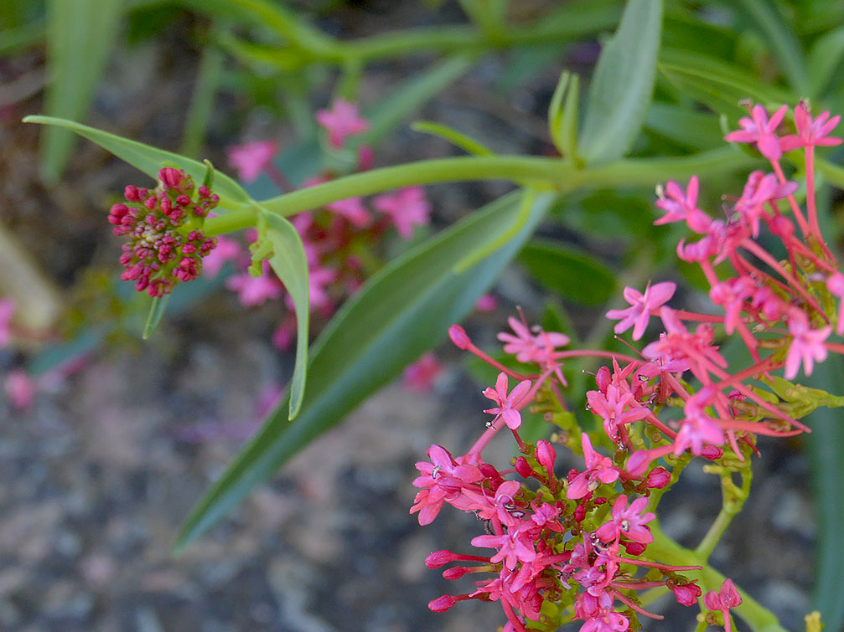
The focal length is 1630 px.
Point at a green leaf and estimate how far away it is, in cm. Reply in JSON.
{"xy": [377, 339], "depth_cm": 20.9}
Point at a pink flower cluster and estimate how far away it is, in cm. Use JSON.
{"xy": [623, 562], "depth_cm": 15.4}
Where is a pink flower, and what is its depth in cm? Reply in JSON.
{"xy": [641, 307], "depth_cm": 16.0}
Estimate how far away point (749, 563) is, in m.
0.260
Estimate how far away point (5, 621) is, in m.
0.277
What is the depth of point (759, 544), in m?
0.263
